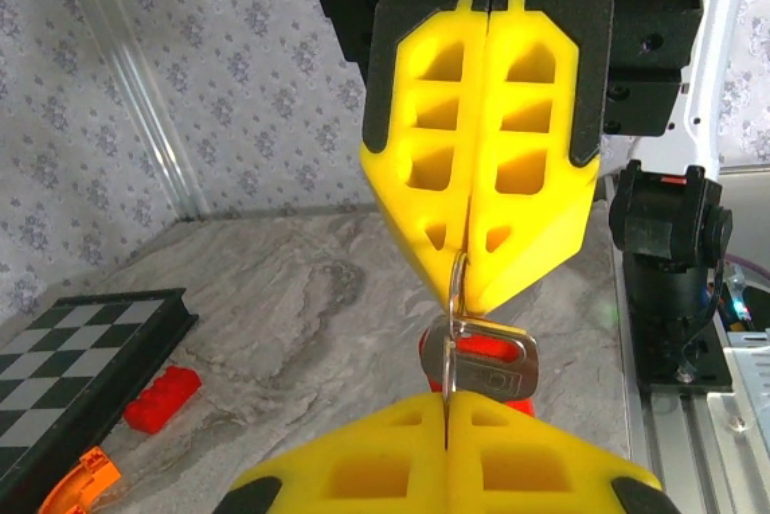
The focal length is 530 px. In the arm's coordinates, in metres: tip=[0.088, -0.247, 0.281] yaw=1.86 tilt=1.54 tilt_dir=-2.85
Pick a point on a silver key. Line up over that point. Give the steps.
Silver key: at (500, 380)
Going straight down, the gripper lands: below the picture
Gap right in the picture ≈ 0.011 m
Gap up in the picture ≈ 0.020 m
Picture right, in the arm's axes = (cos(yaw), sin(yaw)) = (cos(1.86), sin(1.86)) = (-0.285, 0.958)
Picture up, in the arm's axes = (-sin(yaw), cos(yaw)) = (-0.958, -0.285)
Move = gap right × picture right + gap up × picture up = 0.011 × (-0.285, 0.958) + 0.020 × (-0.958, -0.285) = (-0.022, 0.005) m
Target = tip + move = (0.088, -0.247) + (-0.022, 0.005) = (0.066, -0.242) m
Length of the move = √((-0.022)² + 0.005²) = 0.023 m
Lined up before moving (within 0.02 m)? 0.023 ≥ 0.02, so no
